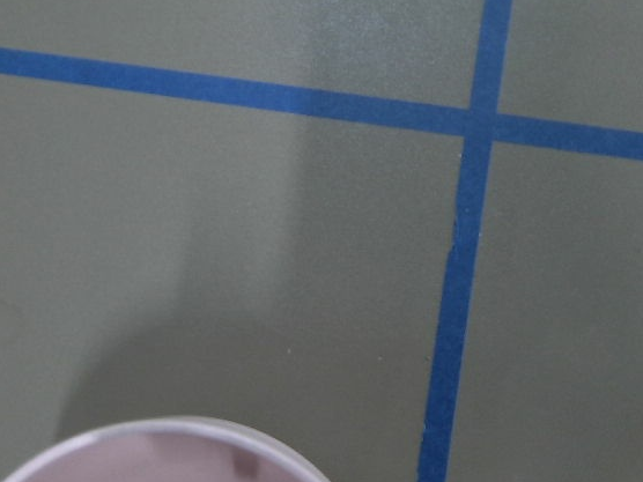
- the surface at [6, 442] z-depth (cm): 19.2
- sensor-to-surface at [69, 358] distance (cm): 19.3
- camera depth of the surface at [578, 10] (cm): 19.5
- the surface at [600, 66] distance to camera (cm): 19.3
